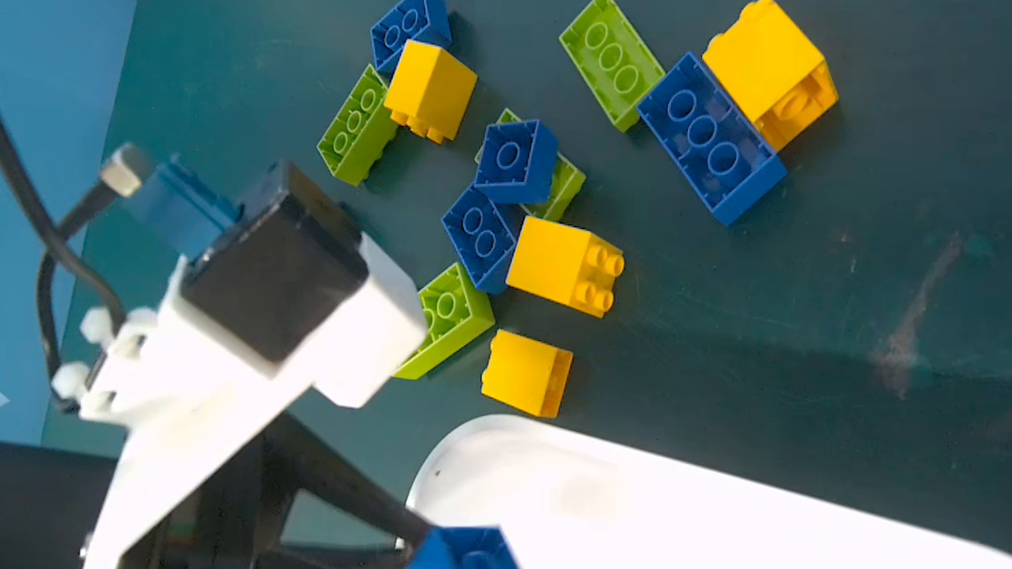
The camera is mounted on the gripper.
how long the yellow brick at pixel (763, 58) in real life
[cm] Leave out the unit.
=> 4.8
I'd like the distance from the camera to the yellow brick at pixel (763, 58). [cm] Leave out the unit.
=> 23.5
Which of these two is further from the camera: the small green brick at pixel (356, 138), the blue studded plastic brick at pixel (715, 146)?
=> small green brick
